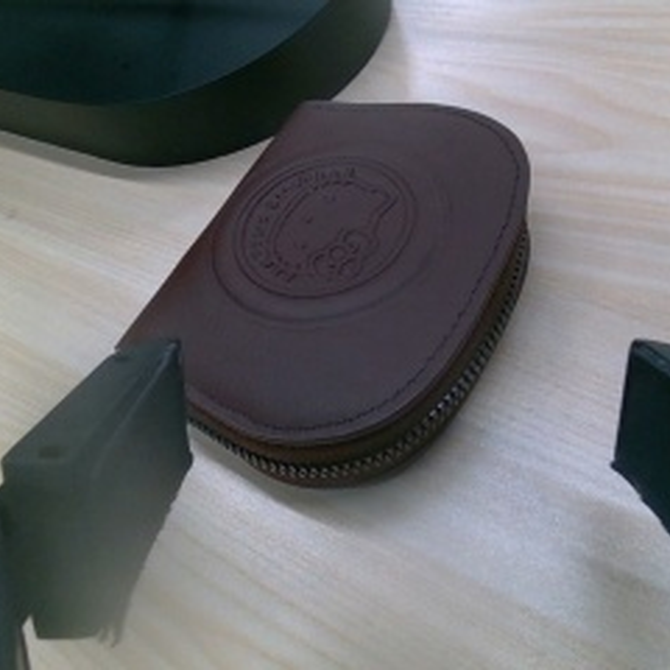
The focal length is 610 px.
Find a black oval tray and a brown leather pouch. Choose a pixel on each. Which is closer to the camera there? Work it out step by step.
Black oval tray: at (149, 82), depth ~ 26.3 cm
Brown leather pouch: at (333, 300), depth ~ 14.2 cm
Compare the depths: 14.2 < 26.3
Answer: brown leather pouch
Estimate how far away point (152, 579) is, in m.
0.15
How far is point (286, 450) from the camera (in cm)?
13.0
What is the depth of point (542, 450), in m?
0.14
